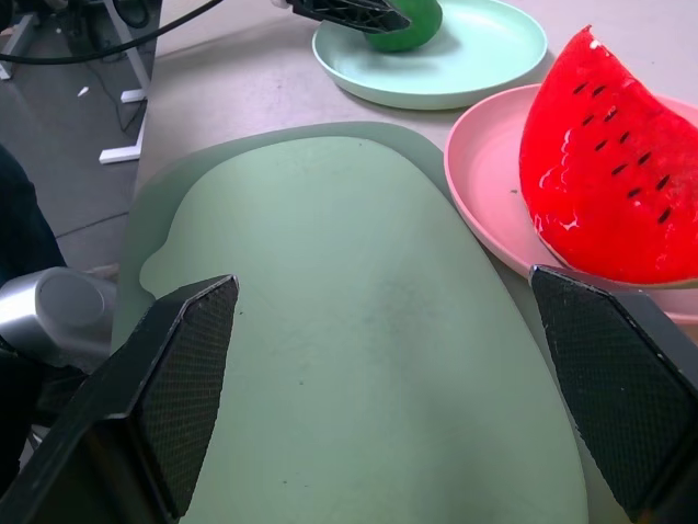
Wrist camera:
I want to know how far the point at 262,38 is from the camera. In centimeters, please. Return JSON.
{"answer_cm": 41.2}
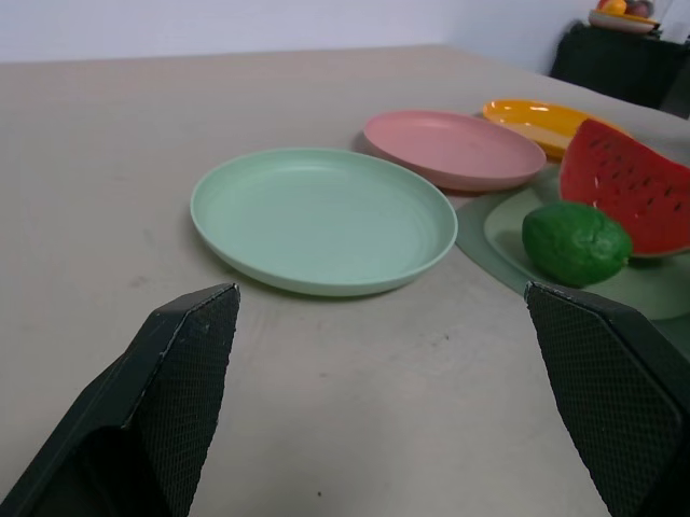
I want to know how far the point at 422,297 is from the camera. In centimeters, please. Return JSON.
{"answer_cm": 26.2}
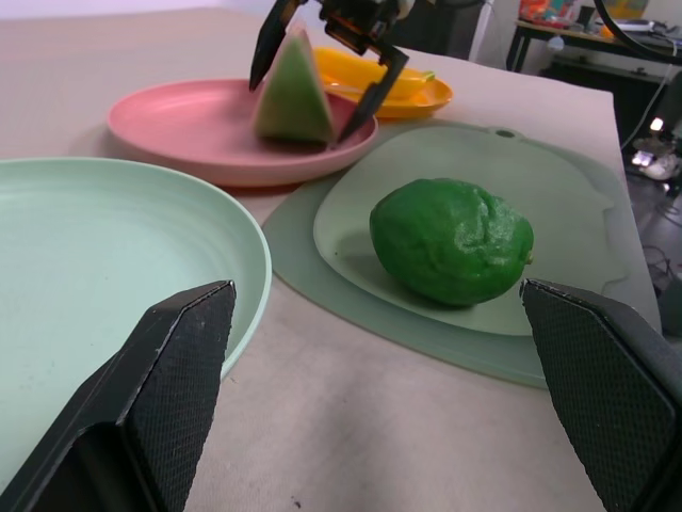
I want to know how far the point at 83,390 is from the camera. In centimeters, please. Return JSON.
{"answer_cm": 6.1}
